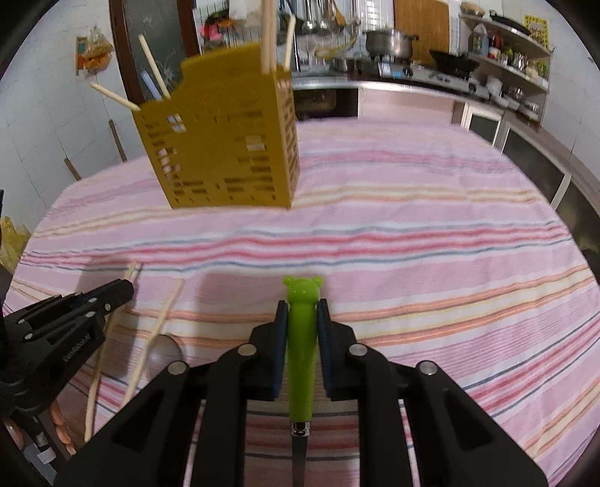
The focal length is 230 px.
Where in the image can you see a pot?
[390, 43]

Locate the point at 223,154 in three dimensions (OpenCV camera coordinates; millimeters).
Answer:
(-71, -85, 192)

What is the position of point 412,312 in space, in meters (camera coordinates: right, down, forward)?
(0.076, 0.046, 0.141)

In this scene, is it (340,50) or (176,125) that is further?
(340,50)

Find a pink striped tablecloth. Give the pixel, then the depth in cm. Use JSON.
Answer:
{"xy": [413, 244], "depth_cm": 17.9}

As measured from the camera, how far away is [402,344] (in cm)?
12.8

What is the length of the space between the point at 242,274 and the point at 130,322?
4.39 inches

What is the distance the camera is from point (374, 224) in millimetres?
197

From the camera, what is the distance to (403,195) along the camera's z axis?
0.723 feet

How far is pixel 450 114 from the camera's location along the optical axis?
88.1 centimetres

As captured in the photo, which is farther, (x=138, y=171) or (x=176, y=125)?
(x=138, y=171)

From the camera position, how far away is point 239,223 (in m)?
0.212

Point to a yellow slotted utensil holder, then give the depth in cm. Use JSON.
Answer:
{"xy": [225, 150], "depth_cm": 18.8}

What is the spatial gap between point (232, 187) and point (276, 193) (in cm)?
4.5

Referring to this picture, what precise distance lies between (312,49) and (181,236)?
54.42 inches

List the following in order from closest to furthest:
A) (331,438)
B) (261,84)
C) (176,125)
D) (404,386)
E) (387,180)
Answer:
(404,386) < (331,438) < (261,84) < (176,125) < (387,180)

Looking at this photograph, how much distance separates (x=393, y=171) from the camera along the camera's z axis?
0.825 ft

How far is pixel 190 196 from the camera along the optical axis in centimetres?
23.4

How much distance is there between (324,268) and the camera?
0.172 metres

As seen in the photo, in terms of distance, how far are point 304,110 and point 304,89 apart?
106 millimetres
